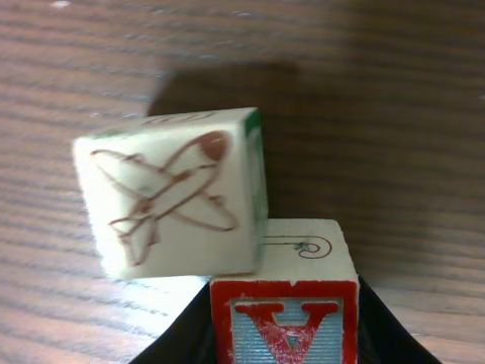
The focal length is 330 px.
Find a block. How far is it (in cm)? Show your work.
Location: (285, 307)
Opposite edges: (210, 291), (358, 291)
Apparent span = 358 - 210 = 148 px
Physical span ~ 3.0 cm
Distance from the camera = focal length * physical span / apparent span = 330 * 3.0 / 148 = 6.7 cm
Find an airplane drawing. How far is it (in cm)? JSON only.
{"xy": [166, 187], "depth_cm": 6.0}
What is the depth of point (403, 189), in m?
0.089
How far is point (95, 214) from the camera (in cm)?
6.1
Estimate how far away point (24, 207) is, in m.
0.094
